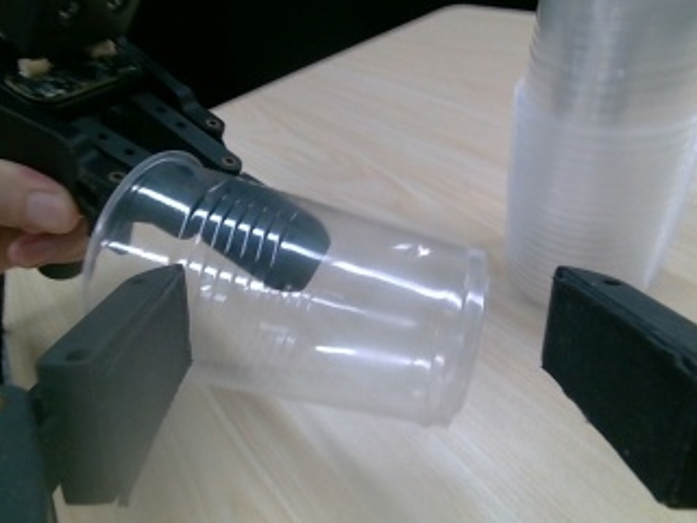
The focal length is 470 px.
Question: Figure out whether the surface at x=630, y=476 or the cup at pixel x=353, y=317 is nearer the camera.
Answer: cup at pixel x=353, y=317

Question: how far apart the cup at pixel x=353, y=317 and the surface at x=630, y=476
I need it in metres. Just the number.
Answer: 0.122

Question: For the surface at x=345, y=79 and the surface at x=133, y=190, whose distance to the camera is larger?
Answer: surface at x=345, y=79

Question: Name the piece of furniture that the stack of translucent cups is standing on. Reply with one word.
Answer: Table

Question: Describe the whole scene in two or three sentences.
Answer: A clear plastic cup is tipped on its side above a light wood-grain table, with a dark mechanical gripper and part of a person's hand at its open end. A stack of translucent plastic cups stands to the right. Two dark gripper jaws reach in from the lower left and right of the view.

